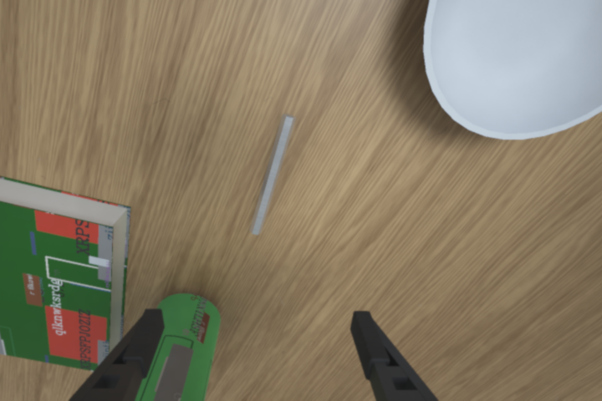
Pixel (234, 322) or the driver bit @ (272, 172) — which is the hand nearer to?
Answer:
the driver bit @ (272, 172)
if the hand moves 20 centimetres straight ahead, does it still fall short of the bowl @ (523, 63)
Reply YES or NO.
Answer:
NO
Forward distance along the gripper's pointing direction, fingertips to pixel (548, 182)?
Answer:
approx. 9.7 centimetres
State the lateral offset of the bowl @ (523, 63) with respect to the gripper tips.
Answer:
right by 13.7 centimetres
